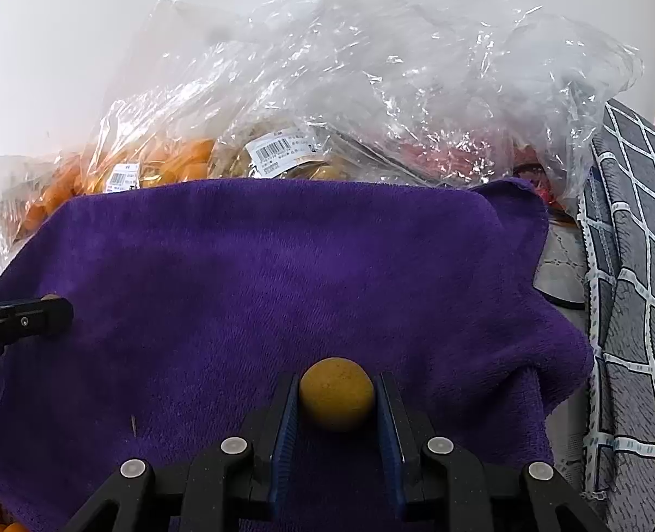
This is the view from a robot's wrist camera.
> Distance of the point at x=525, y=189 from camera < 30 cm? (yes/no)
yes
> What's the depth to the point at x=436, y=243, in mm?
164 mm
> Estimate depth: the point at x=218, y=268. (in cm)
18.6 cm
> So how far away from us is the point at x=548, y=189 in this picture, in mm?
187 mm
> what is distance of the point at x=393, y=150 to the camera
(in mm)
215 mm
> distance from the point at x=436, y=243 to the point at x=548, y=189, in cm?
10.5 cm
